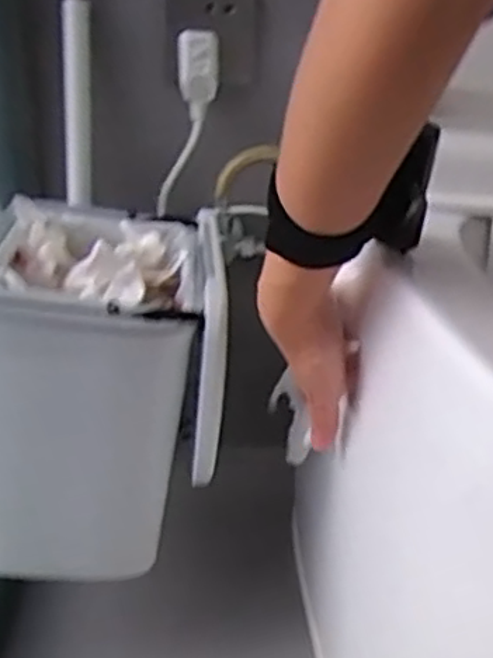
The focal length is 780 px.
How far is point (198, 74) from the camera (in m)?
0.700
